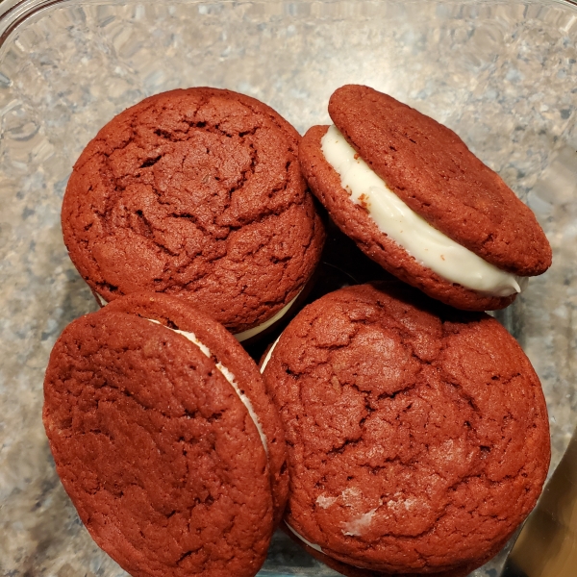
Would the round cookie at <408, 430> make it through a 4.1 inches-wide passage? yes
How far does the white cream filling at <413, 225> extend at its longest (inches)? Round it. 2
